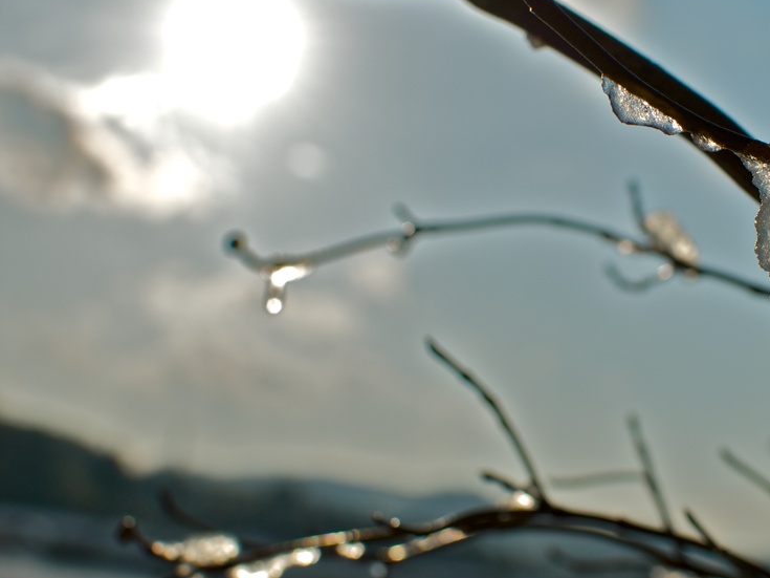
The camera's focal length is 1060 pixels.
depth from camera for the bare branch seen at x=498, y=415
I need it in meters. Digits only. 0.396
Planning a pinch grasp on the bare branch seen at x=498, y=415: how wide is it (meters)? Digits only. 0.004
